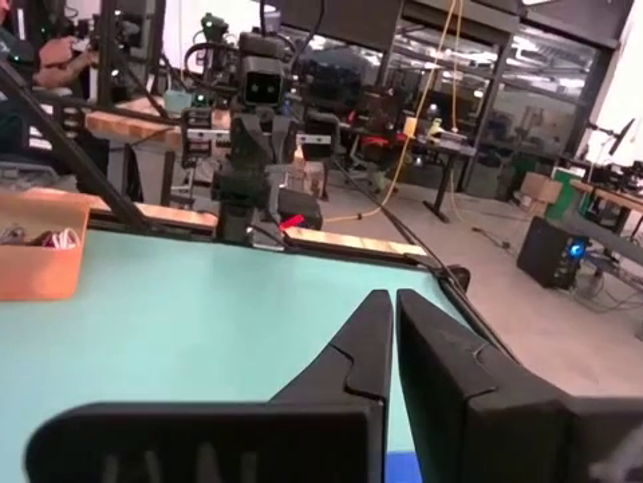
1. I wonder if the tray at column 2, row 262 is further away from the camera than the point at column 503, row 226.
no
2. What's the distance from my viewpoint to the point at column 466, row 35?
approximately 4.33 meters
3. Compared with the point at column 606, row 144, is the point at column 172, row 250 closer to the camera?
yes
